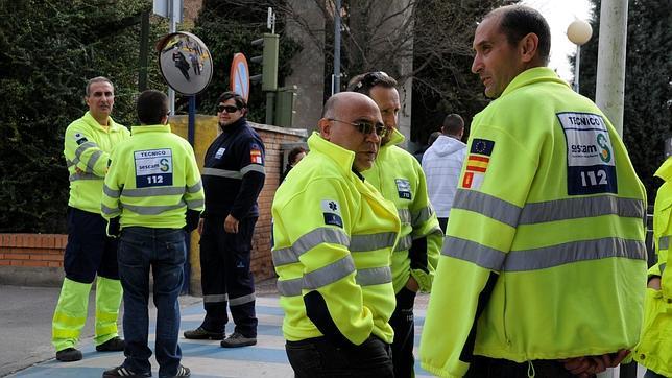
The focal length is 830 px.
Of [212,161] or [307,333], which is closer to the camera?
[307,333]

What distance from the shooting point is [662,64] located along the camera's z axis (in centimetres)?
3425

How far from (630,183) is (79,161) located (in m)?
5.18

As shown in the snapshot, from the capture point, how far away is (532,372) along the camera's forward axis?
2.62m

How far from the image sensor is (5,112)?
11.1m

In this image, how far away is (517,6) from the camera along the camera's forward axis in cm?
285

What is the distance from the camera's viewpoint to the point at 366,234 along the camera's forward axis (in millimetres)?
3504

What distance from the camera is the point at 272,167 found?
11883 millimetres

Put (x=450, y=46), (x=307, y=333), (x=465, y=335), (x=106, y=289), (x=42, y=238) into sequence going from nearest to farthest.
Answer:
(x=465, y=335) < (x=307, y=333) < (x=106, y=289) < (x=42, y=238) < (x=450, y=46)

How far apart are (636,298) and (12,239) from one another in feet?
30.7

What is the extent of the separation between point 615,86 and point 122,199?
3.80 metres

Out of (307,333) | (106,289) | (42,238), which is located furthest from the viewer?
(42,238)

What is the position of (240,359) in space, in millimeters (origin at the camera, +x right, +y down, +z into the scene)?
(-802, 1434, 6996)

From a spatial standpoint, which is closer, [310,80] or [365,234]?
[365,234]

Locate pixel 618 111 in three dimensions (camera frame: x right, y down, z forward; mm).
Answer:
(2148, -592, 6336)

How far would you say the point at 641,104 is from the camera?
34281 millimetres

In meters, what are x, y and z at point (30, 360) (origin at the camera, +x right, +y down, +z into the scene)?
(-2.48, 1.39, 6.76)

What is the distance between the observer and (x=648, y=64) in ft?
113

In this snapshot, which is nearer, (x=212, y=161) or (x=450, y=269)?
(x=450, y=269)

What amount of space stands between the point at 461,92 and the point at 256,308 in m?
20.8

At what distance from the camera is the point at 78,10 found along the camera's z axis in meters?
11.7

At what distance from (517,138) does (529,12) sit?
481 mm

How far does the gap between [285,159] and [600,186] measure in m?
9.66
